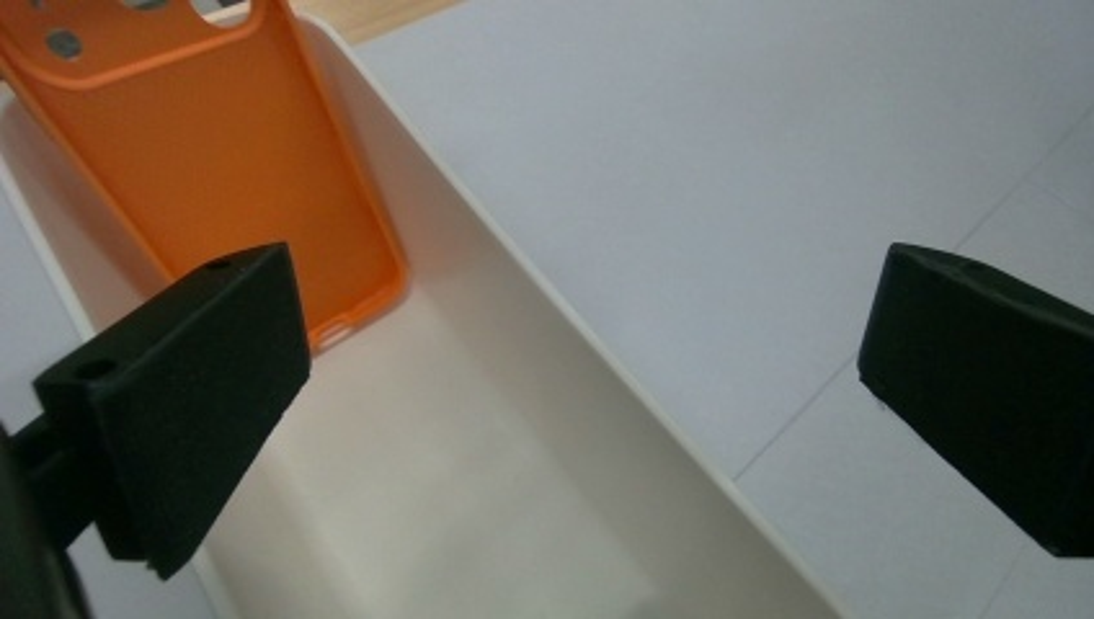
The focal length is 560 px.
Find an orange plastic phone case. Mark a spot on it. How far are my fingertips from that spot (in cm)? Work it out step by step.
Where the fingertips would meet: pixel (571, 285), depth ≈ 10.8 cm
Orange plastic phone case: pixel (179, 104), depth ≈ 16.9 cm
Forward = object depth - fingertip depth = 16.9 - 10.8 = 6.1 cm
Right of the fingertips ≈ -11.7 cm
Down from the fingertips ≈ -5.8 cm
Distance = sqrt(forward^2 + right^2 + down^2) = sqrt(6.1^2 + (-11.7)^2 + (-5.8)^2) = 14.4 cm
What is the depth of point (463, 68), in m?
0.312
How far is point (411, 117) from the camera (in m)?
0.290
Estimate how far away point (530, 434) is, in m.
0.216
